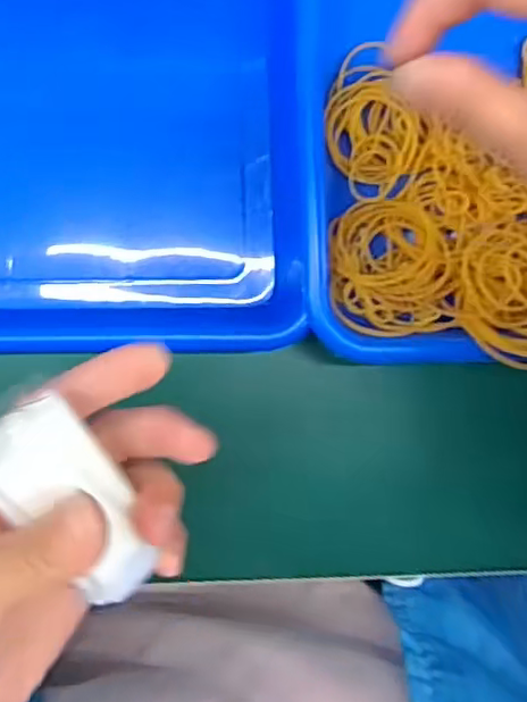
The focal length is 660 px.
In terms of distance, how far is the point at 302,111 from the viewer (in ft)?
1.041

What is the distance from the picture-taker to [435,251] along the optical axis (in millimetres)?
339

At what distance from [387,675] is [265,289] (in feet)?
0.555

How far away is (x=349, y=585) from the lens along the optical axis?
38.5 centimetres

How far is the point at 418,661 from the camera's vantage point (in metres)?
0.308

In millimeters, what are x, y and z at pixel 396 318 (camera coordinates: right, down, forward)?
(63, -20, 346)

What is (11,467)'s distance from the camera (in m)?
0.208

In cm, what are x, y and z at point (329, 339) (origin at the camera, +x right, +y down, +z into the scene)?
(2.9, -0.9, 32.9)

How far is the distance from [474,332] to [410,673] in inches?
5.75

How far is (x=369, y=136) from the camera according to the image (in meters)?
0.342

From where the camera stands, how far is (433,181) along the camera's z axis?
0.344 m

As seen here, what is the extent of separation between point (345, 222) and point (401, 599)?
0.186m

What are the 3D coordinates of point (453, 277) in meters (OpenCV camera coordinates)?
(0.089, -0.039, 0.341)

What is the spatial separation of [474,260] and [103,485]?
21.1cm

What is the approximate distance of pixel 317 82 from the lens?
1.031 ft

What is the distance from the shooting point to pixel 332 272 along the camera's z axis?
0.337 metres
